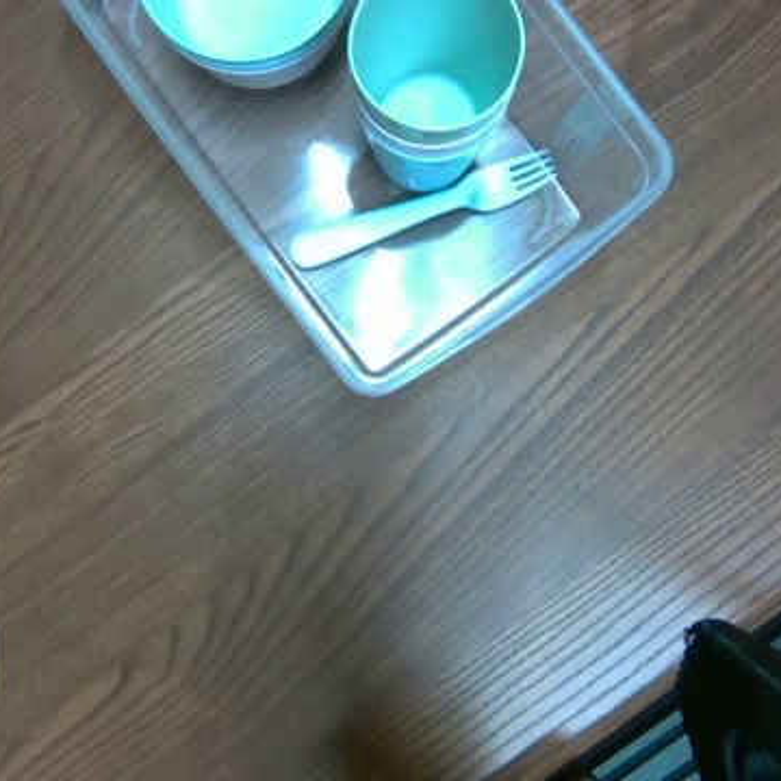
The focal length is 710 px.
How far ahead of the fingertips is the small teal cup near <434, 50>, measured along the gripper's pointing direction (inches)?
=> 12.8 in.
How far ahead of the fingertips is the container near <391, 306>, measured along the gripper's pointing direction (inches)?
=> 13.1 in.
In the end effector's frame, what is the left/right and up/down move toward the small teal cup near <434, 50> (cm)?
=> 4.9 cm to the right and 7.1 cm up.
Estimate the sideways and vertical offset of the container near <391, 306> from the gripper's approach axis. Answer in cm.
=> 3.1 cm to the right and 6.9 cm down.
